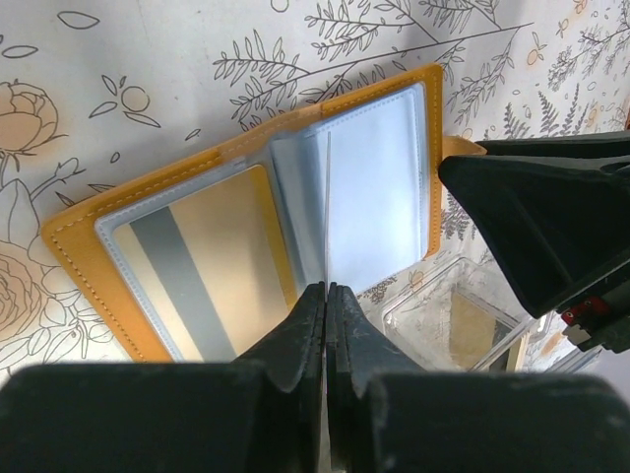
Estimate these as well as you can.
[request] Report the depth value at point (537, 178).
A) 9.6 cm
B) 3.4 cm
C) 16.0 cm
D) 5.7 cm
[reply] C
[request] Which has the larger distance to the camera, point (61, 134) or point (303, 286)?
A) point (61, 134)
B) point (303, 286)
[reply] B
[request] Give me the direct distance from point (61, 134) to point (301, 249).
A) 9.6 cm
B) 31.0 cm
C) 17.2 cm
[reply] A
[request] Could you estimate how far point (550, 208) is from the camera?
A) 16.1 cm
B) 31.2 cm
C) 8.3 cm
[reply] A
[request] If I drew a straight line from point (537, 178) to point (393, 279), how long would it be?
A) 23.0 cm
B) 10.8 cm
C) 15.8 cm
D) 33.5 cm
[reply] B
